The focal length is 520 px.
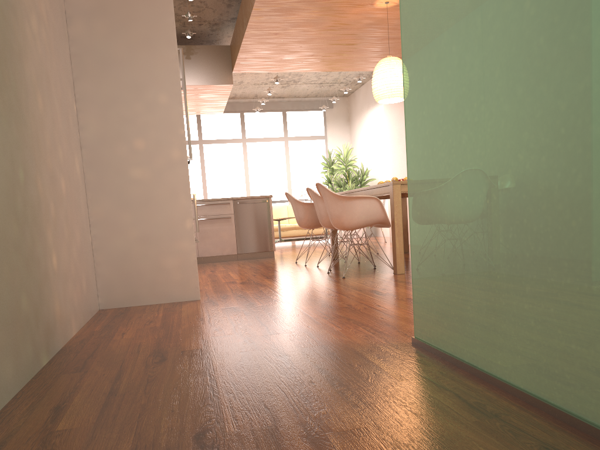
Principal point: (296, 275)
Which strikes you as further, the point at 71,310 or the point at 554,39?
the point at 71,310

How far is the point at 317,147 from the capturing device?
12.7 meters

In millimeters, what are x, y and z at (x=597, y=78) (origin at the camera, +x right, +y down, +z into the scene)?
(660, -431, 1133)

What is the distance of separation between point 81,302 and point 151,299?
2.27 feet

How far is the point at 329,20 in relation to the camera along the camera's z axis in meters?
5.98

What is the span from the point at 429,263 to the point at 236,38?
608cm

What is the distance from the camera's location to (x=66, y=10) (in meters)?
3.50

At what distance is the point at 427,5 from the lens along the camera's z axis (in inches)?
72.1

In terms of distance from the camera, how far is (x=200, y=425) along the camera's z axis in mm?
1471

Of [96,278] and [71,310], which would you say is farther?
[96,278]

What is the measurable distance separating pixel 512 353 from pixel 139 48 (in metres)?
3.27

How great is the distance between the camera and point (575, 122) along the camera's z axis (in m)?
1.21

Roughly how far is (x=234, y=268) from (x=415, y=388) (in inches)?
186

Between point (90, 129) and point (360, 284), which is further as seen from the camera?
point (360, 284)

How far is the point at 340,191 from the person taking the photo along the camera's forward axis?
493 inches

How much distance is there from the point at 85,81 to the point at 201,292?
69.9 inches

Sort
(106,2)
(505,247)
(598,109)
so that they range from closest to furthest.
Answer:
(598,109)
(505,247)
(106,2)

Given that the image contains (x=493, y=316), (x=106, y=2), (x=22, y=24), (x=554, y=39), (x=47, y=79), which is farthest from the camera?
(x=106, y=2)

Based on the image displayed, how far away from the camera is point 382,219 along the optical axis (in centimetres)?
461

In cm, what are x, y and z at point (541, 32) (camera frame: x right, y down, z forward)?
(61, -61, 129)

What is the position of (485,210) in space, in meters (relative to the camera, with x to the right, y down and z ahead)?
(0.58, -0.20, 1.60)

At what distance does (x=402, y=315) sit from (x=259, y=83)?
9.24 m

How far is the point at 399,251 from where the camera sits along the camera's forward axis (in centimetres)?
454
